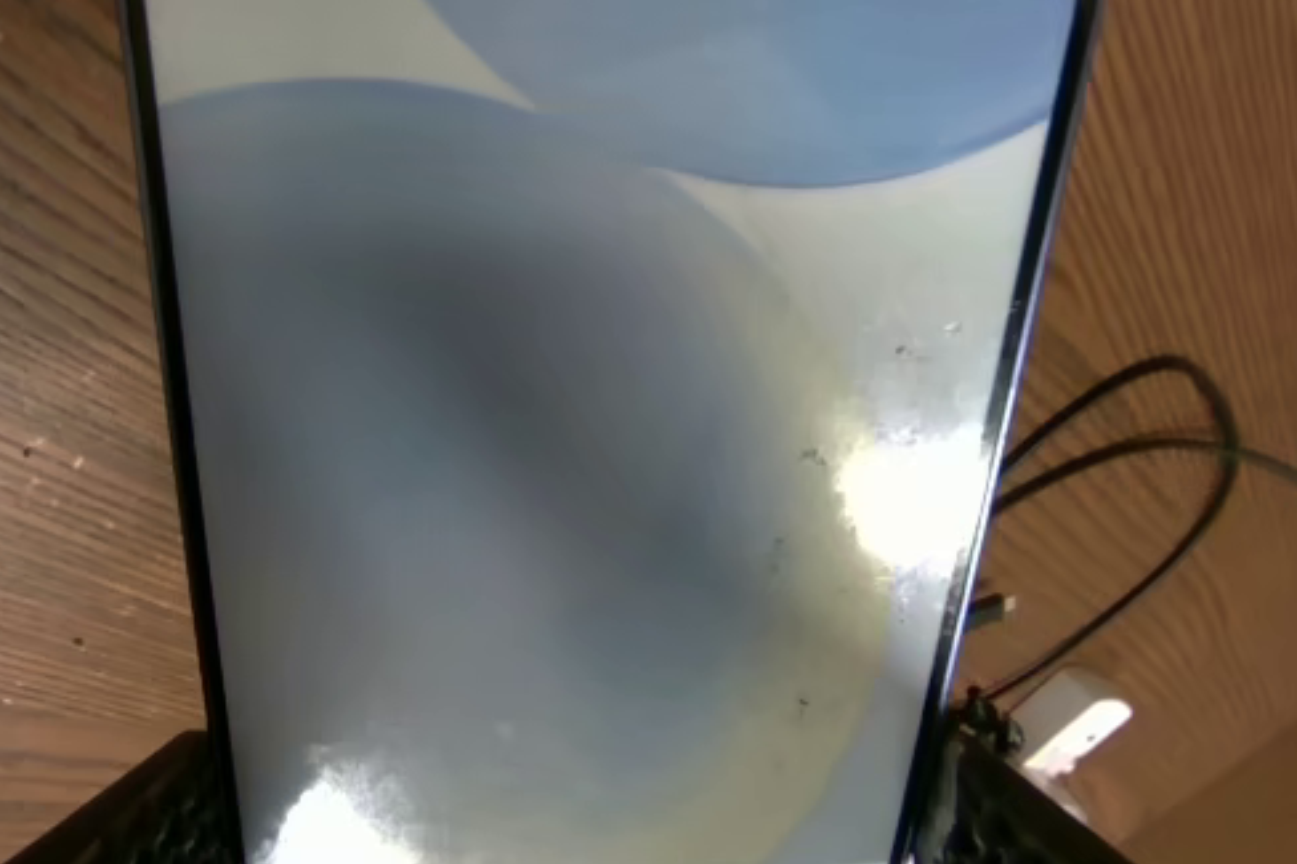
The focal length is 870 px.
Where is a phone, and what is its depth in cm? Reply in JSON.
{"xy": [601, 251], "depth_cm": 7.4}
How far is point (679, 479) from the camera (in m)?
0.082
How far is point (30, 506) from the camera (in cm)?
19.5
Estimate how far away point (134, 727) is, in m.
0.249
